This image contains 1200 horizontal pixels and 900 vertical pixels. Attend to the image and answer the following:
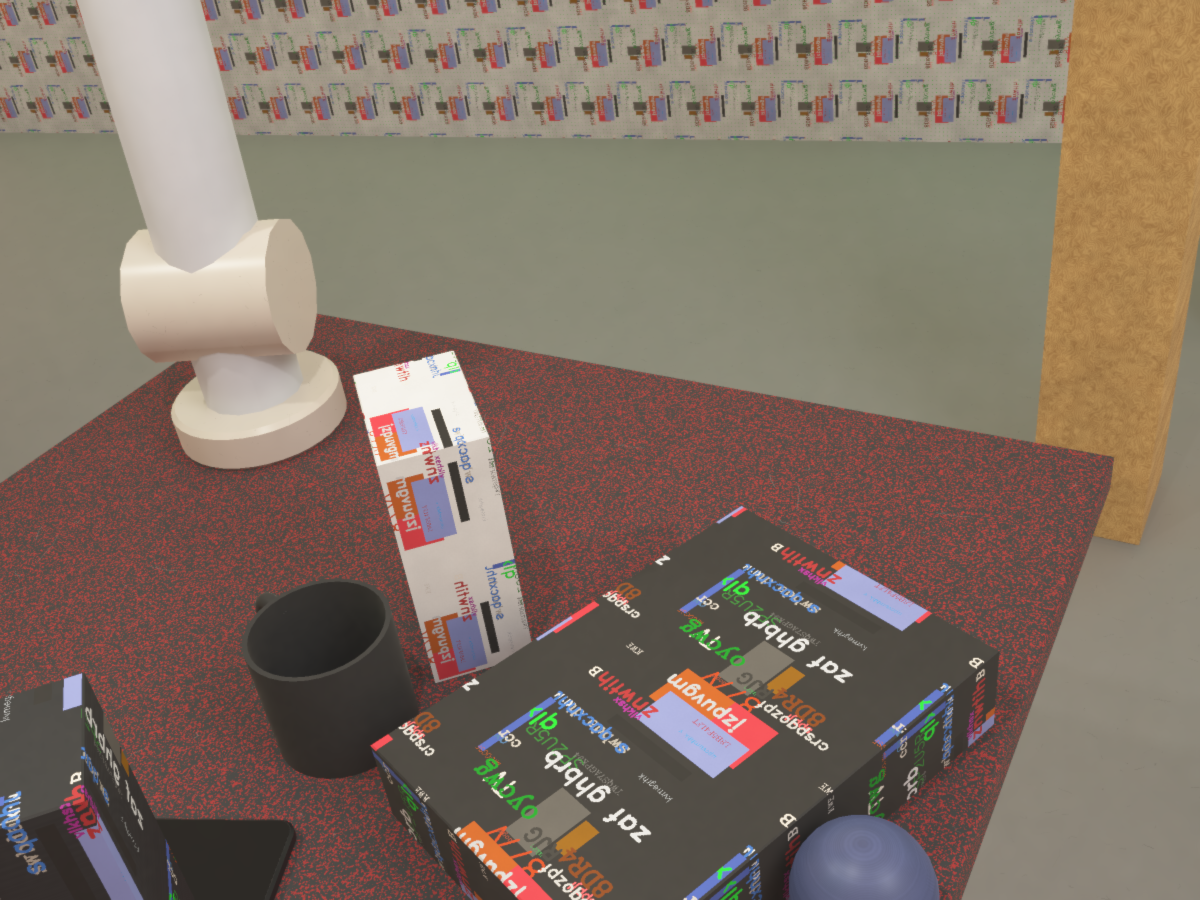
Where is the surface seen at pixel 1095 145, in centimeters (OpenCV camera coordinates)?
(61.6, -37.9, 156.3)

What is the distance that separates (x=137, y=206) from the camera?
350.0 cm

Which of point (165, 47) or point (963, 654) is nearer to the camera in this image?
point (963, 654)

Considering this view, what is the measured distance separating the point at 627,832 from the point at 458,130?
128.80 inches

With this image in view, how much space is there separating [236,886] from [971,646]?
39.9 cm

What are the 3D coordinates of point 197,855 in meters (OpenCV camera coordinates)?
(-0.213, 0.214, 0.664)

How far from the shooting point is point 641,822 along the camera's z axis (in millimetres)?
588

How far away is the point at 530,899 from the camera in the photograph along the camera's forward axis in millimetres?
560

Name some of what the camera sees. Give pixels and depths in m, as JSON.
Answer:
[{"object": "mug", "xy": [341, 699], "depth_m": 0.677}]

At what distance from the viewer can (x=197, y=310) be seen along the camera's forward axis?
0.922m

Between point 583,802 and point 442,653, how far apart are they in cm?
17.8

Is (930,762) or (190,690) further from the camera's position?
(190,690)

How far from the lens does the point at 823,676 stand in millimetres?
650

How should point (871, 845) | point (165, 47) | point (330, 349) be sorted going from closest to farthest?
1. point (871, 845)
2. point (165, 47)
3. point (330, 349)

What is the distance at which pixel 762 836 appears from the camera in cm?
57.3

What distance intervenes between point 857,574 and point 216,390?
0.530 m

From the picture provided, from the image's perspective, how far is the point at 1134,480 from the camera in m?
1.792

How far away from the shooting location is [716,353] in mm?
2456
